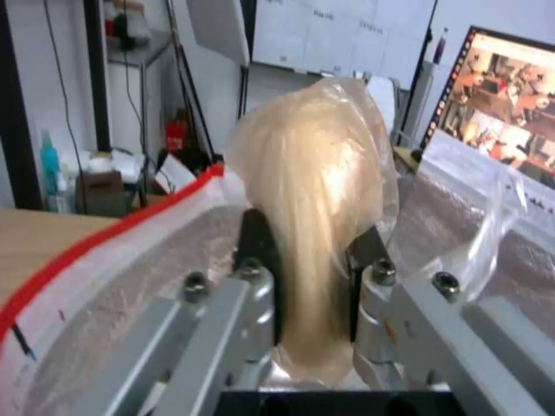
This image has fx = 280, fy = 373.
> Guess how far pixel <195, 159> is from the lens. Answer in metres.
About 2.598 m from the camera.
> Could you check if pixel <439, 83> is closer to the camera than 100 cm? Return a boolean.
false
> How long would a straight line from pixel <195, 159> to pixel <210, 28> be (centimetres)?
Around 115.7 cm.
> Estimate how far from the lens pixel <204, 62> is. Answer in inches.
Depth: 102.2 in.
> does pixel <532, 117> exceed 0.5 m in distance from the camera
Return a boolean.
true
